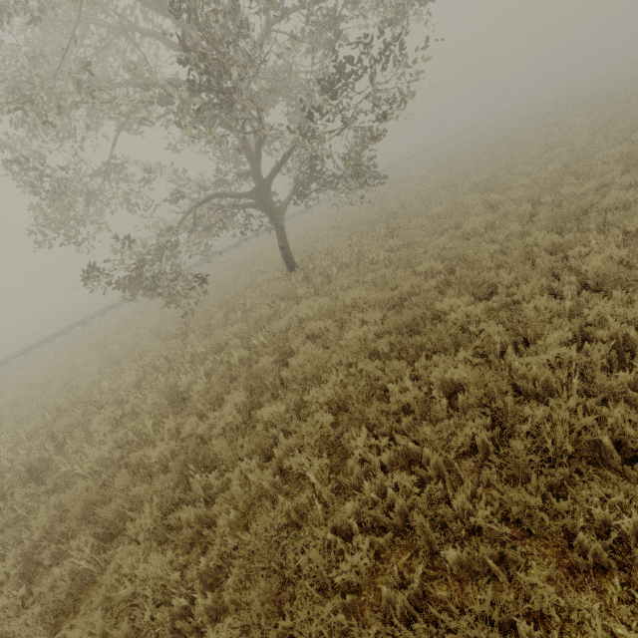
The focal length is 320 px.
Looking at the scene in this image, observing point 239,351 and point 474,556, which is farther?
point 239,351

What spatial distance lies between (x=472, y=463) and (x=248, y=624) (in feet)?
9.17

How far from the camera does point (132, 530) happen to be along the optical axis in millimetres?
4246

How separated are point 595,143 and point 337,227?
11.8 meters

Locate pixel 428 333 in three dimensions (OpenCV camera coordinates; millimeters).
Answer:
(1996, 264, 5832)

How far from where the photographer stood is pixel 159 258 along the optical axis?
1053cm

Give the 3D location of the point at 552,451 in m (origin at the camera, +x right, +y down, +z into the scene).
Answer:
(2.29, 1.29, 3.12)

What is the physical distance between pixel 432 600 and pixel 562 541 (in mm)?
1260

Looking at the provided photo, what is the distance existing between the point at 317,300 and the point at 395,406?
189 inches

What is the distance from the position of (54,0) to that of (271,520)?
12.8 metres

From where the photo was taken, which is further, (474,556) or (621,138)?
(621,138)

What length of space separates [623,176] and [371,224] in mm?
9181

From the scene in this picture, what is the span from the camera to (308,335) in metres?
7.87

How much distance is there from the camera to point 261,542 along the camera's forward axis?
129 inches

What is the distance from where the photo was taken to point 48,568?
4777mm

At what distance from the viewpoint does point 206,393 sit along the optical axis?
6672 mm

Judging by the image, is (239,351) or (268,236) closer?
(239,351)

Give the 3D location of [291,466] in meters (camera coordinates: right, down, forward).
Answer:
(-0.38, 2.06, 4.46)

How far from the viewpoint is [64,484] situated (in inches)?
250

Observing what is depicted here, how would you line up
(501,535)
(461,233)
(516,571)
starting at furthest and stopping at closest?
(461,233) → (501,535) → (516,571)

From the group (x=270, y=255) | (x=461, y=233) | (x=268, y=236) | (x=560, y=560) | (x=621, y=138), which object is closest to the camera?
(x=560, y=560)
